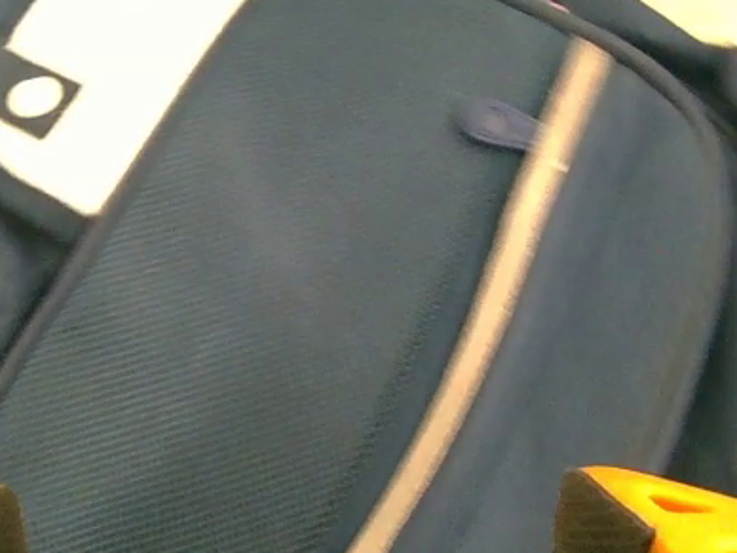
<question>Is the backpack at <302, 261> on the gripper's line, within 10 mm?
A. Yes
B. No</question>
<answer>B</answer>
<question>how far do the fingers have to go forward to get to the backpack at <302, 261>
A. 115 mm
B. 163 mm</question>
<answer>A</answer>
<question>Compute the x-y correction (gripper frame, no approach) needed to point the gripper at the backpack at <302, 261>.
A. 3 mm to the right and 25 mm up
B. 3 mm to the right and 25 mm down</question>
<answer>B</answer>
